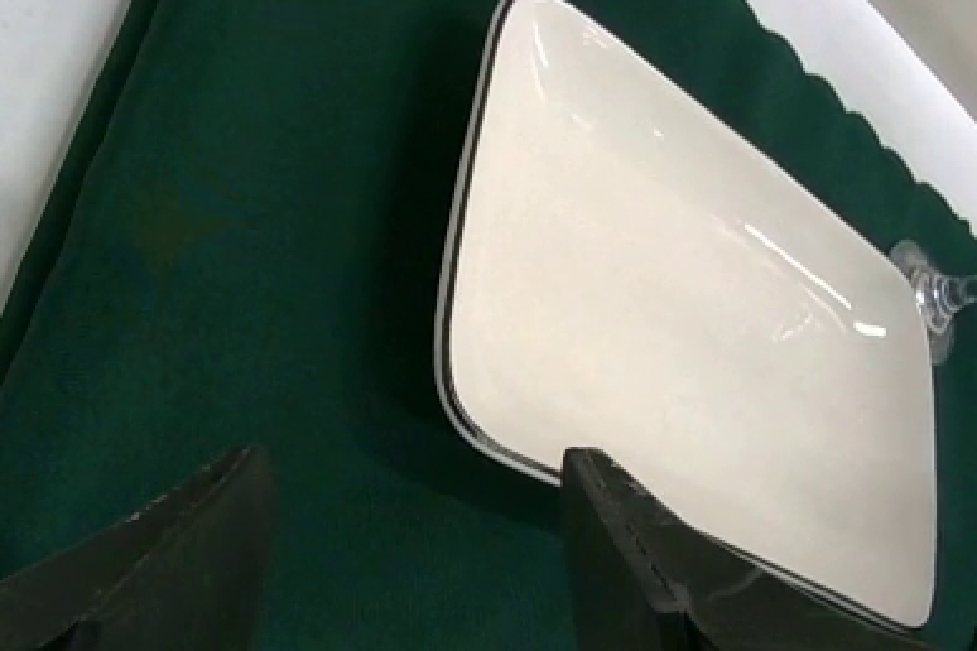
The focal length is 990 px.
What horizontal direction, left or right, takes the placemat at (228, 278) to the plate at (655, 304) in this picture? Right
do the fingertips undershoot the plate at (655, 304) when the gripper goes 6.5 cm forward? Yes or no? Yes
